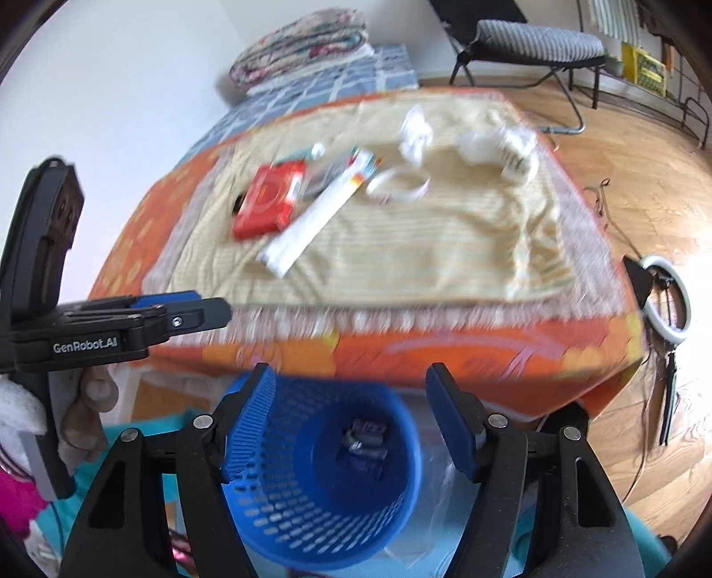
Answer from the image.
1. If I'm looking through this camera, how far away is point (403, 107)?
16.5in.
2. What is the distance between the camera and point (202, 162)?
25.4in.
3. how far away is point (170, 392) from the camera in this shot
25.9in.
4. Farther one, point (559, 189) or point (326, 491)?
Point (326, 491).
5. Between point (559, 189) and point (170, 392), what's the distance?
39.0in.
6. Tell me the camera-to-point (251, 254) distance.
12.2in.
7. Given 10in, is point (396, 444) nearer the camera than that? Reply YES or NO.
NO.
